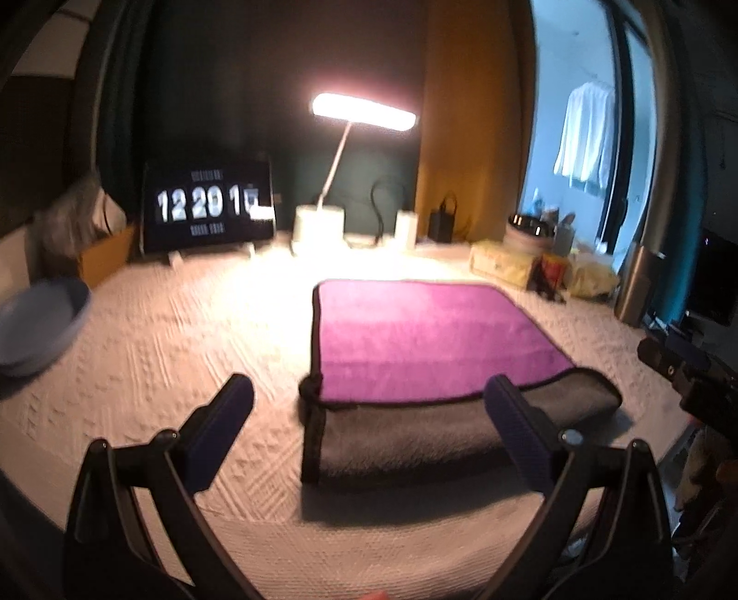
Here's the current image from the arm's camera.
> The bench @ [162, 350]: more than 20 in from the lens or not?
no
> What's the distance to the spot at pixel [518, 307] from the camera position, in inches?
15.1 in
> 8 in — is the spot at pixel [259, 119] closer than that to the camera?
no
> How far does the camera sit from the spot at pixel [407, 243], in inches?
20.5 in
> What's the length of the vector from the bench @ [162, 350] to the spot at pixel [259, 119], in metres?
0.451 m
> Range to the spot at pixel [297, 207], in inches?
21.3 in
